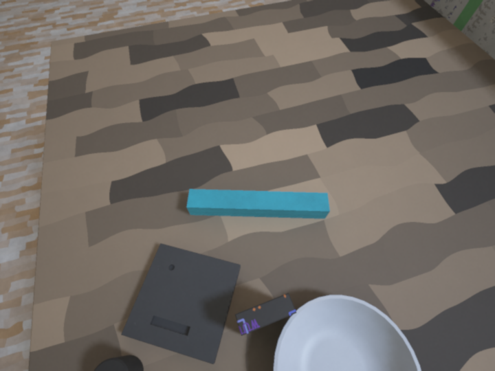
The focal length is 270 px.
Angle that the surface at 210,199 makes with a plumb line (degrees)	90
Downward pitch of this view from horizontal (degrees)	61
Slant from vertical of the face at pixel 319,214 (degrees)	2
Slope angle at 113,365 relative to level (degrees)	0
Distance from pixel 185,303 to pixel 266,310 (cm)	9.1
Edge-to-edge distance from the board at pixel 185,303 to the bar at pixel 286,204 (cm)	4.5
